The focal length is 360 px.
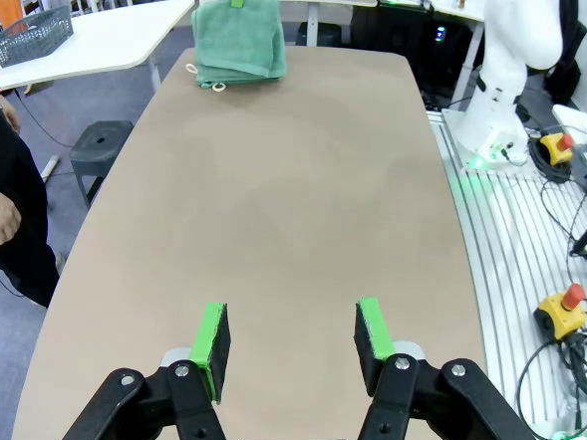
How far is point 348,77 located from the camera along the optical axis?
0.789 metres

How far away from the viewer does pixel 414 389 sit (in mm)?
91

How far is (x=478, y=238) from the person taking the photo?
683 mm

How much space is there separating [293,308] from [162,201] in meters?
0.271

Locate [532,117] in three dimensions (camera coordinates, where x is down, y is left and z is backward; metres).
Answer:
(-0.723, -1.691, -2.098)

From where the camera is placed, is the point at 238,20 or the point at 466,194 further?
the point at 466,194

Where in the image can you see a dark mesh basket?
(31, 36)

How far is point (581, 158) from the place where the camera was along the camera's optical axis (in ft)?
2.597

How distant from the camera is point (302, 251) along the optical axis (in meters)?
0.496

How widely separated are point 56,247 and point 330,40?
1.938 meters

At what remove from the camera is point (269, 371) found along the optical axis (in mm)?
393

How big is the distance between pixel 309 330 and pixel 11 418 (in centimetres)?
148.3

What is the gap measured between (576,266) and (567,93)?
2850mm

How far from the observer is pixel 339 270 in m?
0.479

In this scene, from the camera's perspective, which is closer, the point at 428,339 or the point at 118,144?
the point at 428,339

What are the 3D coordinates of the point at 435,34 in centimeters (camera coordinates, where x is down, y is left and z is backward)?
(-122.4, -93.3, -204.3)

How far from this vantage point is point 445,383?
0.092 metres

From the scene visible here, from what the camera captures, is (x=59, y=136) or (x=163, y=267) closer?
(x=163, y=267)
